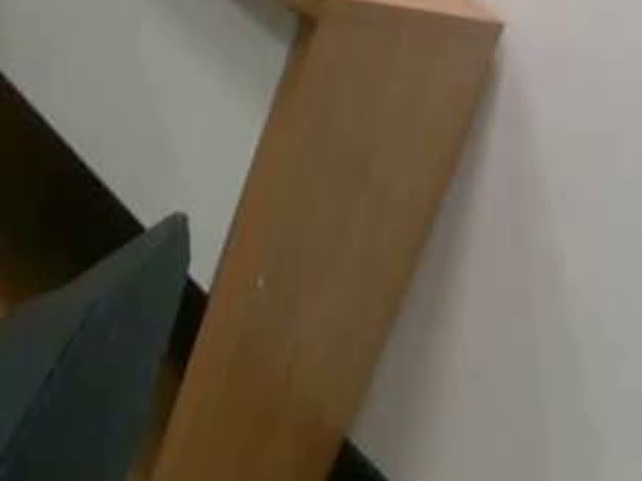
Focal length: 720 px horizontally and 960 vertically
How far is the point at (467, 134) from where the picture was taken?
About 0.694 metres.
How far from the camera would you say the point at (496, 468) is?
Around 0.728 metres.
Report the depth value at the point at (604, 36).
0.617 metres or so.
